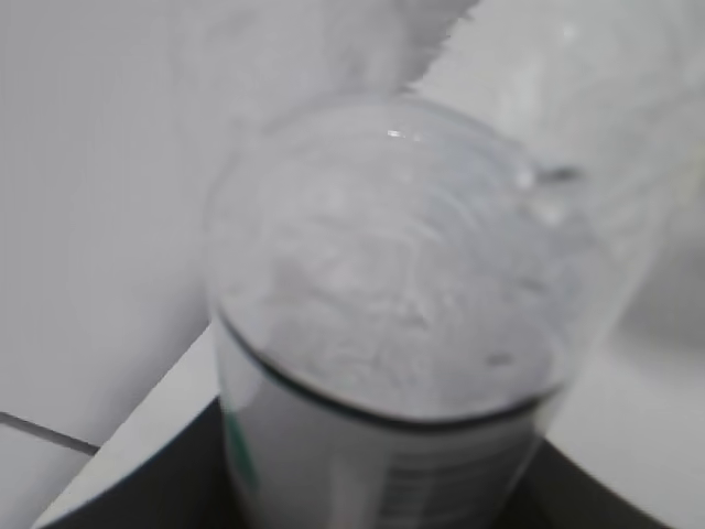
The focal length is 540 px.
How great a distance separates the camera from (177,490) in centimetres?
7.1

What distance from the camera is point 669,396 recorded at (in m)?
0.248

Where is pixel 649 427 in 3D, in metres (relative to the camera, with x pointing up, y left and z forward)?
(-0.080, -0.132, 0.246)

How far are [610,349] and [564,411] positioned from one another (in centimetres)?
3.9

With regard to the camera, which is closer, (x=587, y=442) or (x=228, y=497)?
(x=228, y=497)

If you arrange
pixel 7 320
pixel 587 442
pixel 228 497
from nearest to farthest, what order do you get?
1. pixel 228 497
2. pixel 587 442
3. pixel 7 320

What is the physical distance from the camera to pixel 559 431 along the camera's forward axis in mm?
263

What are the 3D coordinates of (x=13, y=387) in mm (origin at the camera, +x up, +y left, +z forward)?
(-97, 241, 383)

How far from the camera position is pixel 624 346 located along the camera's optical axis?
26.9cm

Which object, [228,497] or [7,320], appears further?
[7,320]

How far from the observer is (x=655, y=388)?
252 mm

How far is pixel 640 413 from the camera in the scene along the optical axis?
0.820 feet

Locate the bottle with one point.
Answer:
(397, 331)

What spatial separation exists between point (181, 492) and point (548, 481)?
0.161 ft

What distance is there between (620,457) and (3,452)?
1.326ft

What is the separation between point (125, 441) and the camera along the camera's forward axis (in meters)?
0.400

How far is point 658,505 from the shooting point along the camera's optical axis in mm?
229

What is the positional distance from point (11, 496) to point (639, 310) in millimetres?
447
